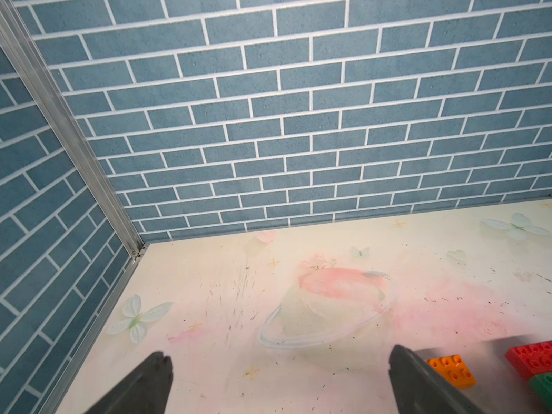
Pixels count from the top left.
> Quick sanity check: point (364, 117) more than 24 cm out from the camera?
yes
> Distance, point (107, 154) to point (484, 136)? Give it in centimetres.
83.4 cm
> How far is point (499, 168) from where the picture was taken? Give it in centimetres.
55.8 cm
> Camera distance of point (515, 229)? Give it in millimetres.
511 mm
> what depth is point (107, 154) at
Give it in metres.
0.525 m
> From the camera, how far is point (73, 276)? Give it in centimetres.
46.0 cm
